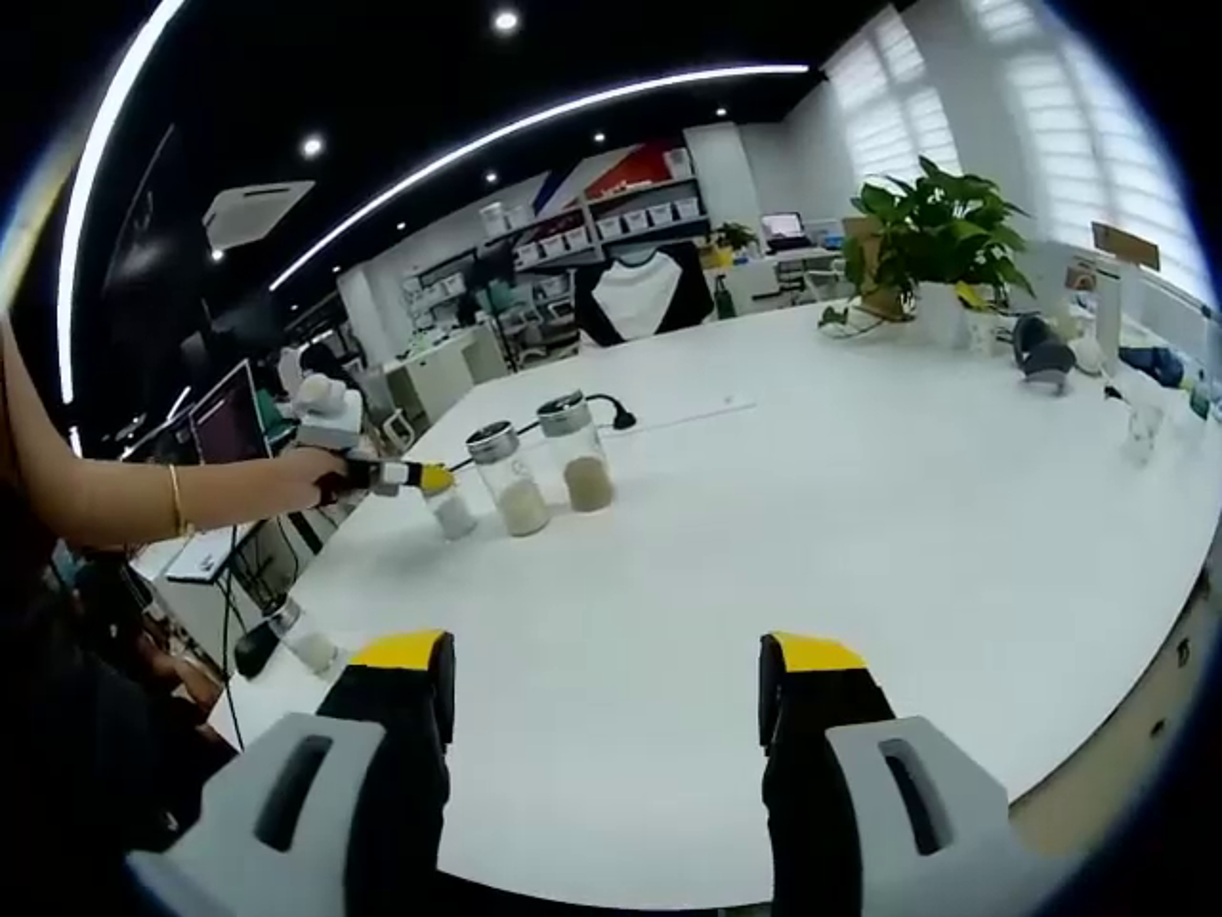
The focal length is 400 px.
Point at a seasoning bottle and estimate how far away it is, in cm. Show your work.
Position in the image: (566, 421)
Opposite edges: (557, 460), (601, 445)
Size in the image = √((601 - 557)² + (460 - 445)²) = 46 px
True size ≈ 4.9 cm
Depth = focal length · true size / size in the image = 400 · 4.9 / 46 = 42.6 cm
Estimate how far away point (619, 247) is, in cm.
446.5
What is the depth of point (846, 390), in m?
0.517
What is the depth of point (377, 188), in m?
3.045
